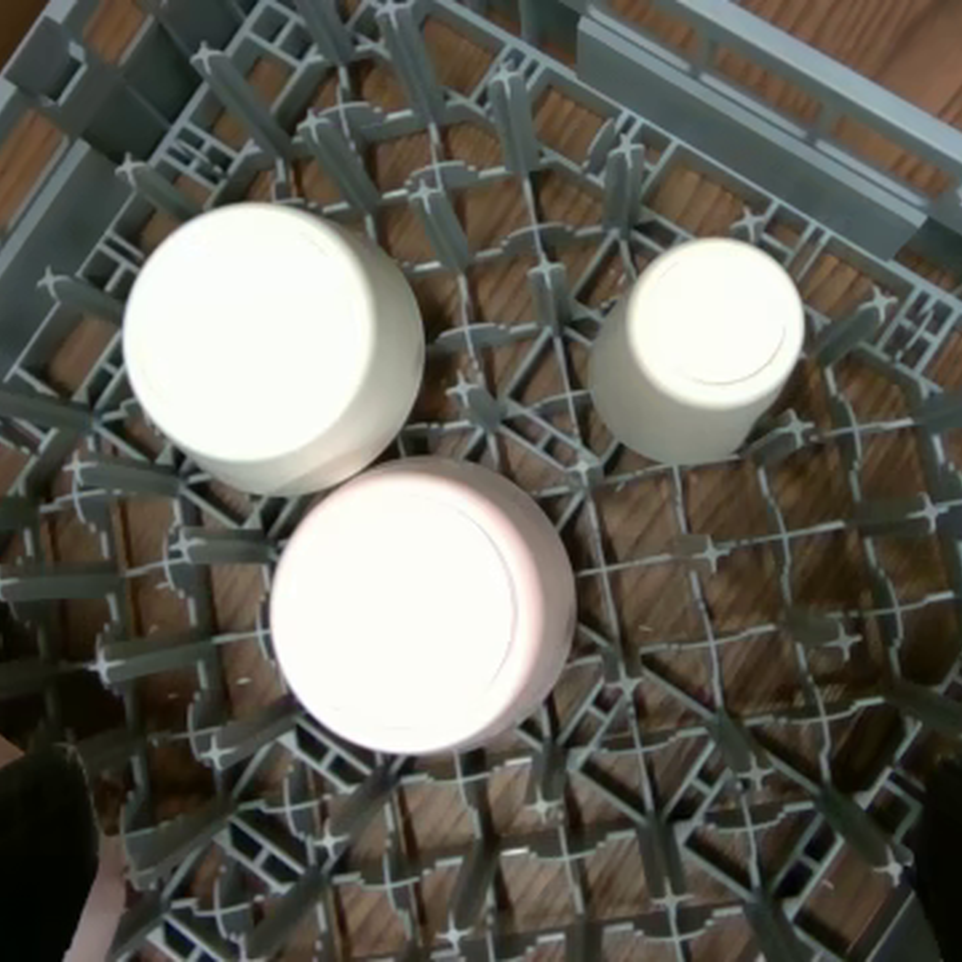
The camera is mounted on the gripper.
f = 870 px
Query: Measure how far the small white cup at (271, 311) is from the gripper's fingertips.
A. 25.9 cm
B. 13.2 cm
Result: A. 25.9 cm
